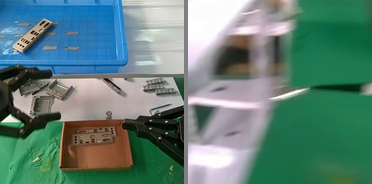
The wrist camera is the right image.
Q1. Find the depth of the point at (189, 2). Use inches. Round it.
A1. 23

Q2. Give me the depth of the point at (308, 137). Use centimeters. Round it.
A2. 76

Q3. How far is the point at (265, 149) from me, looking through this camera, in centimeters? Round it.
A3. 73

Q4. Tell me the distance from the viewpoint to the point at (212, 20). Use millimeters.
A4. 547

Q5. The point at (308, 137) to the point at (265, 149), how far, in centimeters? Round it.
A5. 9

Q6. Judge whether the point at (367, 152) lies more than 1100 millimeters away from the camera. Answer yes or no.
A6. no

